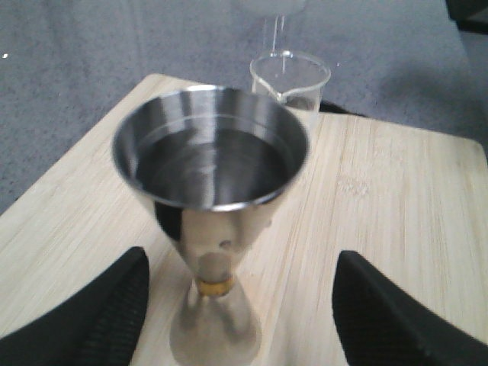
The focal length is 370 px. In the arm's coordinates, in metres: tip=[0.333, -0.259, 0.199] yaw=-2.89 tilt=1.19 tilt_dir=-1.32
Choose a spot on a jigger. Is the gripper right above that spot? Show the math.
Jigger: pixel (210, 155)
Spot straight below the gripper: (243, 274)
Error right in the image ≈ -0.012 m
Error up in the image ≈ 0.028 m
Image right, in the arm's axes = (cos(yaw), sin(yaw)) = (cos(-2.89), sin(-2.89)) = (-0.969, -0.249)
Image up, in the arm's axes = (-sin(yaw), cos(yaw)) = (0.249, -0.969)
Move = error right × image right + error up × image up = -0.012 × (-0.969, -0.249) + 0.028 × (0.249, -0.969) = (0.019, -0.024) m
Target = tip + move = (0.333, -0.259) + (0.019, -0.024) = (0.352, -0.283) m
Distance to move = √(0.019² + (-0.024)²) = 0.031 m
Lined up (within 0.02 m)? 0.031 ≥ 0.02, so no
